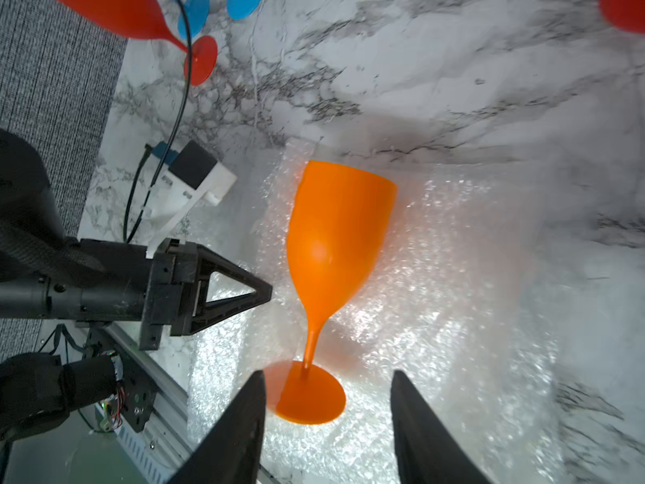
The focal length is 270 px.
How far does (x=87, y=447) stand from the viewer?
48.1 centimetres

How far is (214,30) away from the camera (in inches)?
16.95

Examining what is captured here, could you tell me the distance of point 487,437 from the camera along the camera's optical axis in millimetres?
213

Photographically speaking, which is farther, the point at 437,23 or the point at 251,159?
the point at 251,159

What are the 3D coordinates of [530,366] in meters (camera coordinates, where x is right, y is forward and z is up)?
(0.159, 0.204, -0.088)

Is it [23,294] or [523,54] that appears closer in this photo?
[23,294]

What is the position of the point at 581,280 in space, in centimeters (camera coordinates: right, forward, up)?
(19.1, 19.5, -2.6)

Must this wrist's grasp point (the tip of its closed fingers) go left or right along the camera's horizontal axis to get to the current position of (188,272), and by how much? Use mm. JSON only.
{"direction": "left", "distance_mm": 102}

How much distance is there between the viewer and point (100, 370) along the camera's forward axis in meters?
0.427

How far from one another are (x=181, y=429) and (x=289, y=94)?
0.444m

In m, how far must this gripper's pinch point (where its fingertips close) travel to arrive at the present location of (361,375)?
0.185

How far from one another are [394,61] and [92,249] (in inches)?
12.40

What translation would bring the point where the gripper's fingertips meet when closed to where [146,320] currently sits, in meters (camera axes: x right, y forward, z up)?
(-0.124, 0.094, -0.002)

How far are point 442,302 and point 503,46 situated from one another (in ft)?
0.716

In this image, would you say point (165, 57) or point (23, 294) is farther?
point (165, 57)

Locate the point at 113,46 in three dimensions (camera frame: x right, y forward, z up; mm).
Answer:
(-430, 558, 377)

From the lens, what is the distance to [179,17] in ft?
1.596

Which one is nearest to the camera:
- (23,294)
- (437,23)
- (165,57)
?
(23,294)

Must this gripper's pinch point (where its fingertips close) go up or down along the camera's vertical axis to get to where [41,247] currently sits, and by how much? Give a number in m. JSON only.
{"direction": "up", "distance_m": 0.045}

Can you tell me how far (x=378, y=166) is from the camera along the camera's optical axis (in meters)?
0.277

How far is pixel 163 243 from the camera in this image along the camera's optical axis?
0.696ft

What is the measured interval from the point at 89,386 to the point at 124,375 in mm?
42

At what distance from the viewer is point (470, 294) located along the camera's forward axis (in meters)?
0.226

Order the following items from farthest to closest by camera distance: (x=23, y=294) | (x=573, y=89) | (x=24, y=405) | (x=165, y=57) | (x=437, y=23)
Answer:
(x=165, y=57)
(x=24, y=405)
(x=437, y=23)
(x=573, y=89)
(x=23, y=294)

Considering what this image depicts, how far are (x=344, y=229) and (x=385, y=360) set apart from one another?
0.447ft

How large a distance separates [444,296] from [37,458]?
82.8 cm

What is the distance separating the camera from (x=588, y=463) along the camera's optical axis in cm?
18.6
